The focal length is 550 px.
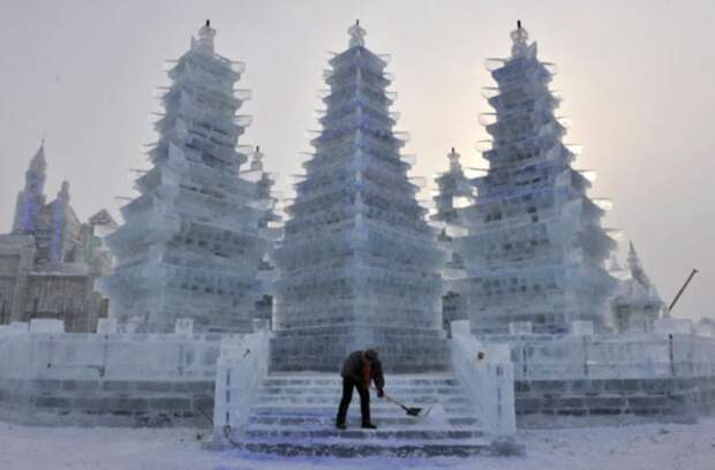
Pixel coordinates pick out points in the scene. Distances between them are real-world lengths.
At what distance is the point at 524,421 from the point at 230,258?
15599mm

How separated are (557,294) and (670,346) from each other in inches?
288

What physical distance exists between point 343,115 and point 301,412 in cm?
1635

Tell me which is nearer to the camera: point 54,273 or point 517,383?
point 517,383

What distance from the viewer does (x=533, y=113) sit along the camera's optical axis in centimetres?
2609

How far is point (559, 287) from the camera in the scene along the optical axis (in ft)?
73.9

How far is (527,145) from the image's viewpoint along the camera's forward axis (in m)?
25.7

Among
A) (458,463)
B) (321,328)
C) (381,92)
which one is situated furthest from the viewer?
(381,92)

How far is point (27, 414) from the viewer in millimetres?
14359

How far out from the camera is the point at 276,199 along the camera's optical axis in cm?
3291

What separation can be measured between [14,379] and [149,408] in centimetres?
430

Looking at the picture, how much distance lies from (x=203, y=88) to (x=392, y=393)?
65.2 feet

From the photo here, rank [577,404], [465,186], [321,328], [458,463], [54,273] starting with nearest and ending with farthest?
1. [458,463]
2. [577,404]
3. [321,328]
4. [465,186]
5. [54,273]

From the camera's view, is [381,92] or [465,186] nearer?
[381,92]

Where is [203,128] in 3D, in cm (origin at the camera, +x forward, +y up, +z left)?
(2708, 530, 765)

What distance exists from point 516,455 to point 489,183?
17618 millimetres

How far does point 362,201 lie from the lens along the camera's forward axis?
22.8 meters

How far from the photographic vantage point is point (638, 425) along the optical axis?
14445 mm

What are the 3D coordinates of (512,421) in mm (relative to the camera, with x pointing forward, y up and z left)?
(10727, -3665, -3053)

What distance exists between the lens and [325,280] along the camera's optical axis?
73.7 feet

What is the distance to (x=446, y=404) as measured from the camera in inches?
513

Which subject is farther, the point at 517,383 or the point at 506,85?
the point at 506,85

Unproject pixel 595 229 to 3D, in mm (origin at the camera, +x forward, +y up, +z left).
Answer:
(24172, 230, -10561)
